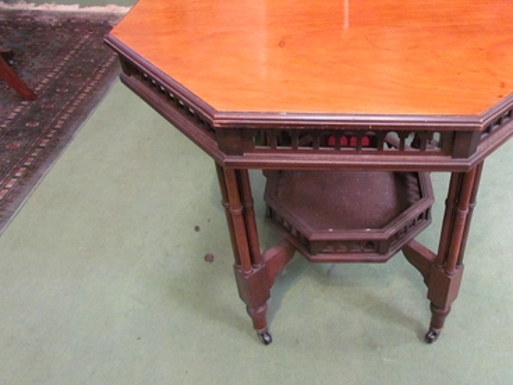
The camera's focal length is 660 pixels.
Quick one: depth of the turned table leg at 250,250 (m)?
1.5 m
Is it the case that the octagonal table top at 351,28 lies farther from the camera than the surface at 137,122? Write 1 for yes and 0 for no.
0
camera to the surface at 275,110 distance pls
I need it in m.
1.2 m
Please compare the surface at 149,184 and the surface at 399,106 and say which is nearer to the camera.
the surface at 399,106
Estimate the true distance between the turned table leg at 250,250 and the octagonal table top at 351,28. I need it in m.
0.5 m
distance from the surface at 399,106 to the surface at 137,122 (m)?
1.5 m
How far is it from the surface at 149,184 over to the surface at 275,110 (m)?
1.1 m
